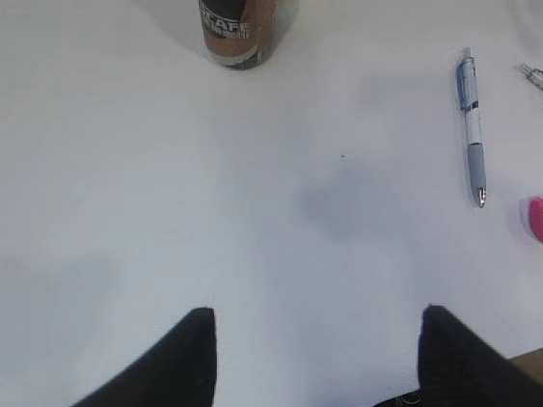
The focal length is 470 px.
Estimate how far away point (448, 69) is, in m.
0.432
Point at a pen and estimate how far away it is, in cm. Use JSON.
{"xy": [466, 71], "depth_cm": 42.2}
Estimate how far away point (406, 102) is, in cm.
41.8
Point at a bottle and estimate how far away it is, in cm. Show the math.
Position in the image: (238, 26)
Opposite edges: (204, 34), (272, 34)
Span in the image = 272 - 204 = 68 px
True span ≈ 5.2 cm
Depth = focal length · true span / span in the image = 470 · 5.2 / 68 = 35.9 cm
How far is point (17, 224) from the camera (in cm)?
35.4
